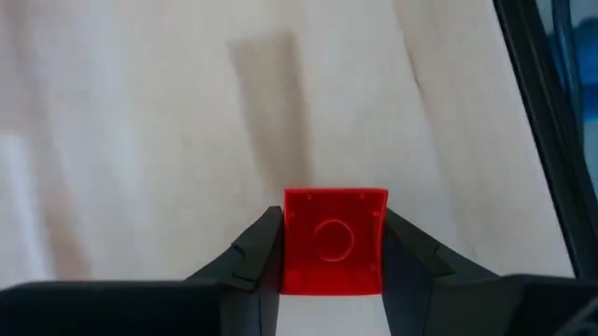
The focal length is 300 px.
The distance between the lens and point (547,270) is 141 millimetres.
The estimated distance from point (547,270) to point (394,242) is 113 millimetres.
Comparing how far point (435,122) and point (377,292) are from the camera, the nearer is point (377,292).
Point (394,242) is at a depth of 80 millimetres.
